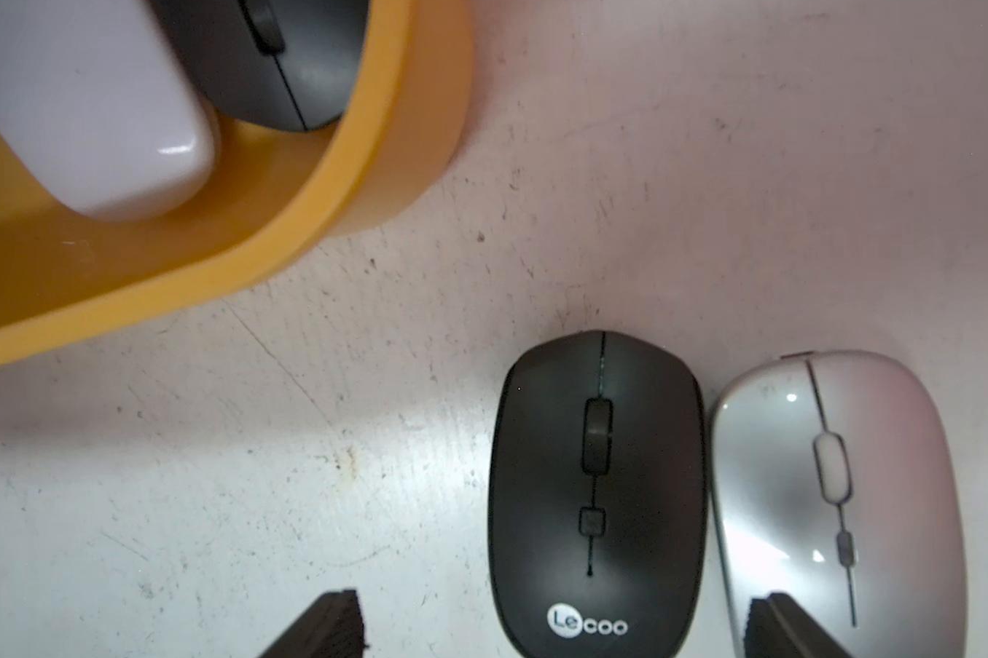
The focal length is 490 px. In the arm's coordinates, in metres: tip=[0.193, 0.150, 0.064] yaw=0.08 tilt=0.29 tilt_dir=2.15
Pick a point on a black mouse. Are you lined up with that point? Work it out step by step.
Black mouse: pixel (596, 497)
Spot straight below the gripper: (585, 529)
Error right in the picture ≈ 0.003 m
Error up in the picture ≈ 0.007 m
Picture right, in the arm's axes = (cos(yaw), sin(yaw)) = (cos(0.08), sin(0.08)) = (0.997, 0.080)
Picture up, in the arm's axes = (-sin(yaw), cos(yaw)) = (-0.080, 0.997)
Move = error right * picture right + error up * picture up = 0.003 * (0.997, 0.080) + 0.007 * (-0.080, 0.997) = (0.002, 0.007) m
Target = tip + move = (0.193, 0.150) + (0.002, 0.007) = (0.195, 0.157) m
Length of the move = sqrt(0.002^2 + 0.007^2) = 0.007 m
Lined up (within 0.02 m)? 0.007 < 0.02, so yes
